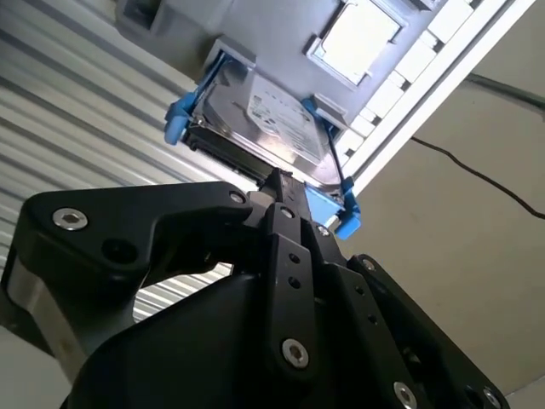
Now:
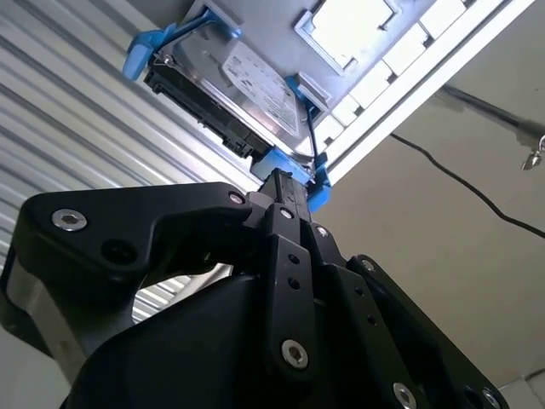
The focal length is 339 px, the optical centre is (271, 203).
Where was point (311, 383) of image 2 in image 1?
on the gripper
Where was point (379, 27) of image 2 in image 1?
[388, 42]
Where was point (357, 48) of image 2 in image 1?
[368, 63]
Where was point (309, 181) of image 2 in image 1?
[340, 210]
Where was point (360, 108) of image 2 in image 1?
[377, 118]
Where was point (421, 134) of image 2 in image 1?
[440, 117]
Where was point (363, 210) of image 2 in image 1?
[389, 201]
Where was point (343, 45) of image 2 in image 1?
[355, 63]
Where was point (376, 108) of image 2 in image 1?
[393, 116]
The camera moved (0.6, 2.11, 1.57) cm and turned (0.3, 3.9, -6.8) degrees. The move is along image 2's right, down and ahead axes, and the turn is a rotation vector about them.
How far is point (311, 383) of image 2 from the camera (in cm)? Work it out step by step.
In image 1: it moves with the camera, so can't triangulate
Depth ~ 6.4 cm
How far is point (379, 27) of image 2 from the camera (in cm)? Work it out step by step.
In image 1: (388, 42)
Lens distortion: small
With the camera's turn undone = (388, 42) rotated by (-0.3, -3.9, 6.8) degrees = (380, 61)
Parallax in y = 61 - 27 = 34 px
Pixels from centre = 61 - 203 = -142 px
Depth = (focal length * move down - pixels from centre * move ahead) / parallax = (339 * 2.11 - (-142) * 1.57) / 34 = (715.29 - (-222.94)) / 34 = 938.23 / 34 = 27.6 cm
